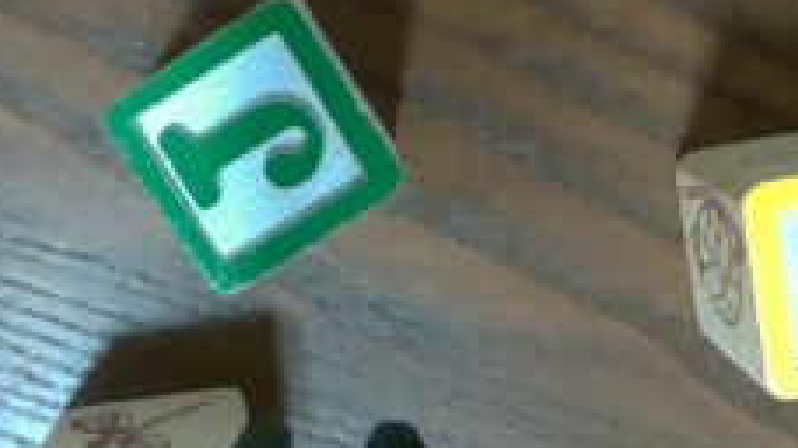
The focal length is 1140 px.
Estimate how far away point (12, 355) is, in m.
0.18
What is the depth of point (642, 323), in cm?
18.2
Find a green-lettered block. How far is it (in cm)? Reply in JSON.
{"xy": [253, 138], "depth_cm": 15.0}
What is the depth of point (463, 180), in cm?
18.1
